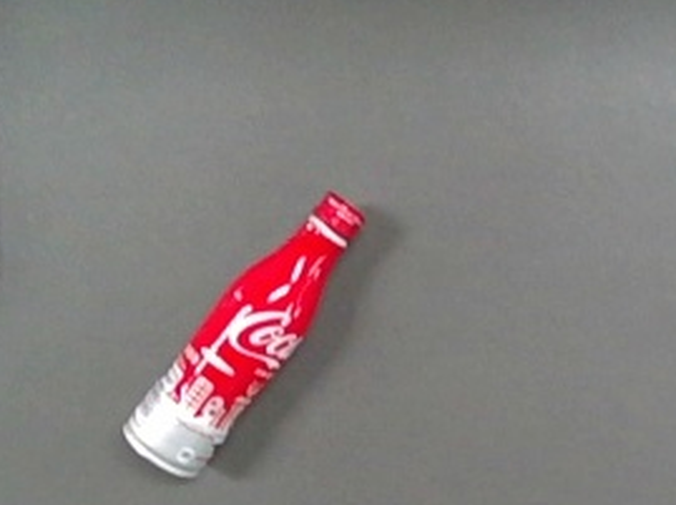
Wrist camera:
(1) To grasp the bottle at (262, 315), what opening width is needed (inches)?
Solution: Something like 1.9in.
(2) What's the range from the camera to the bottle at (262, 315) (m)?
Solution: Roughly 0.557m.
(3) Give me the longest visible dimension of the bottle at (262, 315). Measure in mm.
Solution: About 190mm.
